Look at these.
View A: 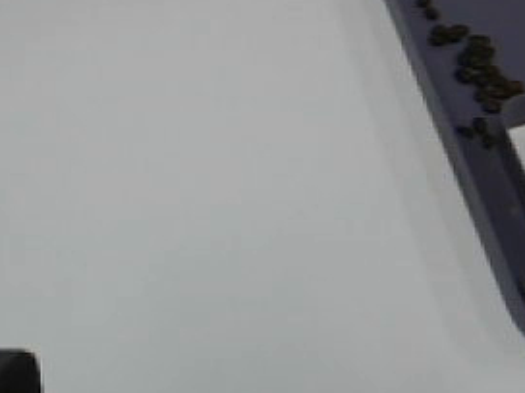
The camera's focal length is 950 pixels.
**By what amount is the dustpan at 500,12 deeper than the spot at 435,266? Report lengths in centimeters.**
I'd say 11.0 centimetres.

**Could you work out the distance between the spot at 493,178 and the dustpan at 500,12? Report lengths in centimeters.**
13.5 centimetres

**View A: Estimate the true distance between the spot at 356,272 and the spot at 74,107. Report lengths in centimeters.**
That's roughly 19.5 centimetres.

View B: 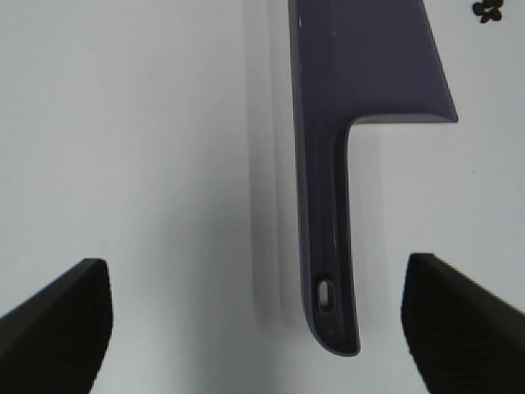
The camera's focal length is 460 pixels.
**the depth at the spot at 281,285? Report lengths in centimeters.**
The depth is 30.5 centimetres.

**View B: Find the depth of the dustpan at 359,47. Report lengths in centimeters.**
Estimated at 33.3 centimetres.

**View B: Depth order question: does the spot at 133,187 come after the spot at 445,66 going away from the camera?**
no

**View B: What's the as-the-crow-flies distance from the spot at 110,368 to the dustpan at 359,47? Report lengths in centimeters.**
Approximately 26.9 centimetres.

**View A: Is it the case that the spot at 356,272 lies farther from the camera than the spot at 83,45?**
no

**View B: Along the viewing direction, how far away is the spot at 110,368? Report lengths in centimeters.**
28.2 centimetres or so.

